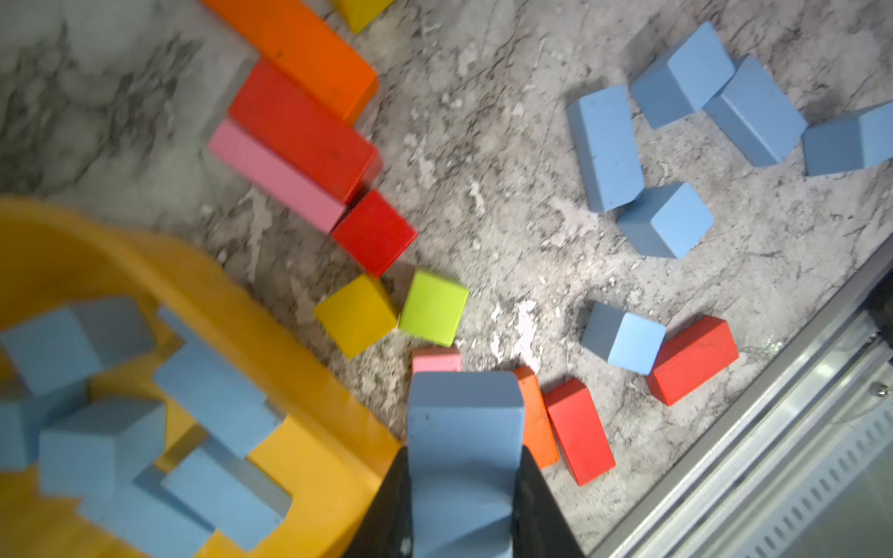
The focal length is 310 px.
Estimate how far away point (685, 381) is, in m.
0.206
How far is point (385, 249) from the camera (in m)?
0.148
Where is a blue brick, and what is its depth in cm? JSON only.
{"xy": [221, 485], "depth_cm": 16.4}
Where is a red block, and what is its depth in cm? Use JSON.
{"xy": [696, 355], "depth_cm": 20.4}
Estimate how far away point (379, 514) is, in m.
0.066
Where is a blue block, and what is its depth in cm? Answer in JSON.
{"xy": [603, 132], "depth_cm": 17.1}
